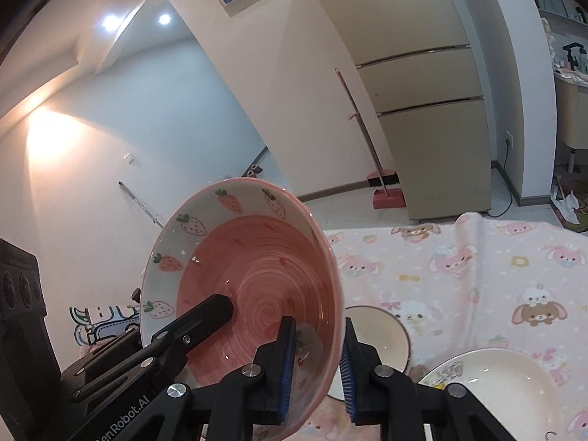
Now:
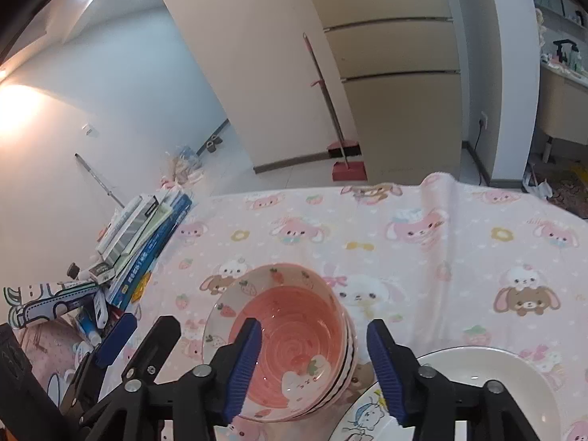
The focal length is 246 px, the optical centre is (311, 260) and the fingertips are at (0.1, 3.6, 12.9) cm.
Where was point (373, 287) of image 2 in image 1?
[420, 309]
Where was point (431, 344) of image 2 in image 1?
[463, 350]
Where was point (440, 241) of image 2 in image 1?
[470, 271]
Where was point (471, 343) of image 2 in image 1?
[490, 347]
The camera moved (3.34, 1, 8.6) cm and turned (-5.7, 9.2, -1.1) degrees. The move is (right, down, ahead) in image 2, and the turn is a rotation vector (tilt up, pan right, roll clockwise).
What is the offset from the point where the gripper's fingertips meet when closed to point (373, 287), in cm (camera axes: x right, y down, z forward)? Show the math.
Same point in image 1: (420, 309)
Lens distortion: small
With the camera's turn undone = (420, 309) rotated by (5.7, -9.2, 1.1) degrees = (374, 284)
Shift in y = 284 - 287 = -3 px, too small to triangulate
Depth by eye ≈ 26.4 cm
Right of the camera ≈ 6.8 cm
Down from the camera ≈ 3.0 cm
From the fingertips = (right, down, depth) - fingertips = (6.8, 3.0, 26.4) - (0.1, 3.6, 12.9) = (6.7, -0.6, 13.5) cm
Between the fingers? no
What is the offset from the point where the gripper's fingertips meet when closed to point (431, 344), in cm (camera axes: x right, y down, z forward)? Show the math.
Same point in image 1: (463, 350)
Lens distortion: too large to triangulate
Depth by eye ≈ 20.7 cm
Right of the camera ≈ 11.6 cm
Down from the camera ≈ 8.1 cm
From the fingertips = (right, down, depth) - fingertips = (11.6, 8.1, 20.7) - (0.1, 3.6, 12.9) = (11.5, 4.5, 7.8) cm
Between the fingers? no
